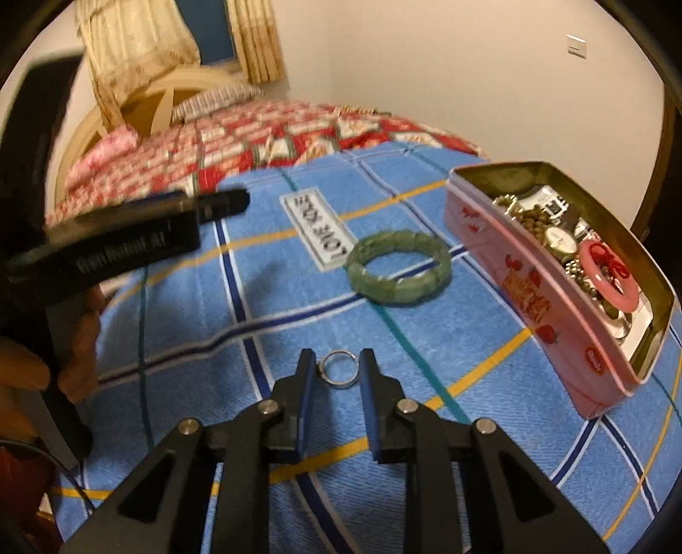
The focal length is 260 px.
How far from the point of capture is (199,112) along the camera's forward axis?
3.965 ft

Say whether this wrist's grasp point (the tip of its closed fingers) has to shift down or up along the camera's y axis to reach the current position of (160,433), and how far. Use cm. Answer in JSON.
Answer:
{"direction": "down", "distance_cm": 3.9}

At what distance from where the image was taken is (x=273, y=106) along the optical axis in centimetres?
87.1

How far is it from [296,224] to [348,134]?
0.874 ft

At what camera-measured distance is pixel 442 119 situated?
1164 millimetres

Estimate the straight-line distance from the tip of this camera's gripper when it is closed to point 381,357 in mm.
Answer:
24

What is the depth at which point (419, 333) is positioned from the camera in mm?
136

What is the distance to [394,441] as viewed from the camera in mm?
65

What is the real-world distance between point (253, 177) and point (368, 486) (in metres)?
0.27

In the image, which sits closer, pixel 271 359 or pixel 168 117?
pixel 271 359

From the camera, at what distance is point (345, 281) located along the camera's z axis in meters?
0.17

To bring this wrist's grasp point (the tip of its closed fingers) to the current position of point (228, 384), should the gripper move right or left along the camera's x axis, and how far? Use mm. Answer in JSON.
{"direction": "left", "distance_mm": 55}

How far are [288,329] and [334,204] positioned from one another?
12.7cm

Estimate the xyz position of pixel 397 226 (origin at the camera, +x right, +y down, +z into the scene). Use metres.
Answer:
(0.051, -0.052, 0.200)

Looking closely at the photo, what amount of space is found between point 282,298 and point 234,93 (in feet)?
5.97

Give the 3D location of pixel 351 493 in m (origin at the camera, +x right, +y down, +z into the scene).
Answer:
(0.008, 0.085, 0.085)

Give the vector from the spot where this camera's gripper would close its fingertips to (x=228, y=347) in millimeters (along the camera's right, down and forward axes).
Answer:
(-60, -5, 7)

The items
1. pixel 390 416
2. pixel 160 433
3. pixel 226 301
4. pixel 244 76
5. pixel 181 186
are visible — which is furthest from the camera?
pixel 244 76

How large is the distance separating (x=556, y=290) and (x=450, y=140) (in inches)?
16.68

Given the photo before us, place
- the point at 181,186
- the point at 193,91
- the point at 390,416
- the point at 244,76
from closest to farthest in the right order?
1. the point at 390,416
2. the point at 181,186
3. the point at 193,91
4. the point at 244,76

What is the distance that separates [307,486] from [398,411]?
5.8 cm

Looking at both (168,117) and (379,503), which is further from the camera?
(168,117)

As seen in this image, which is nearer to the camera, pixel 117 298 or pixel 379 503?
pixel 379 503

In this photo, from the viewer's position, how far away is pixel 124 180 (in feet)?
1.72

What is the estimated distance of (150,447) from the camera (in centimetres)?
9.5

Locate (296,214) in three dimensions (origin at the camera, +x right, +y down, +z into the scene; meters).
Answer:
(-0.031, -0.065, 0.215)

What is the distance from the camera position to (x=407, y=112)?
133.0 cm
